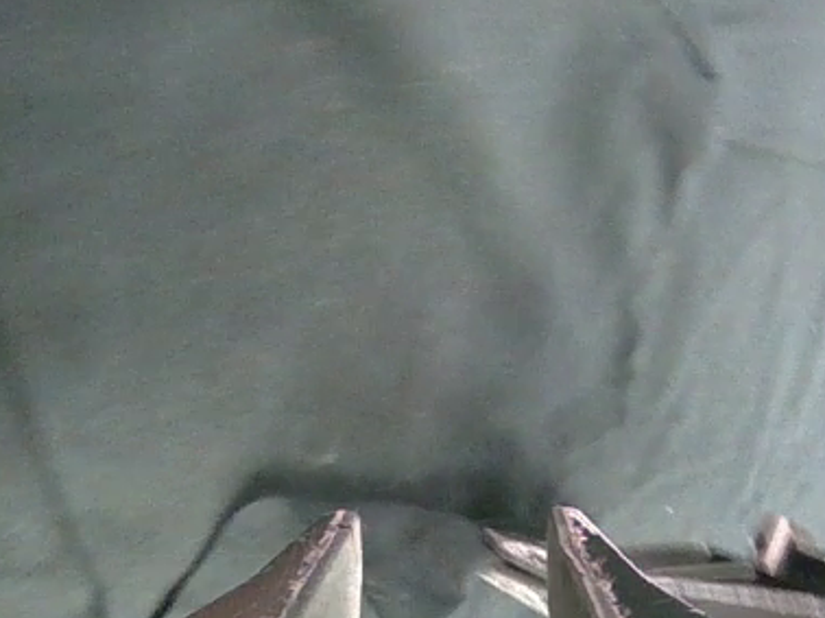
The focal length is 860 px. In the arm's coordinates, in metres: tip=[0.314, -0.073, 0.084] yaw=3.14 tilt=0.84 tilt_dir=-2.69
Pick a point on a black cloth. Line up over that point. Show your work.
Black cloth: at (180, 223)
Where the gripper would land: (246, 403)
Gap right in the picture ≈ -0.009 m
Gap up in the picture ≈ 0.044 m
Picture right, in the arm's axes = (cos(yaw), sin(yaw)) = (cos(3.14), sin(3.14)) = (-1.000, 0.002)
Picture up, in the arm's axes = (-sin(yaw), cos(yaw)) = (-0.002, -1.000)
Move = gap right * picture right + gap up * picture up = -0.009 * (-1.000, 0.002) + 0.044 * (-0.002, -1.000) = (0.009, -0.044) m
Target = tip + move = (0.314, -0.073) + (0.009, -0.044) = (0.323, -0.117) m
Length of the move = sqrt(0.009^2 + (-0.044)^2) = 0.045 m
Lined up to begin with (within 0.02 m)? 0.045 >= 0.02, so no
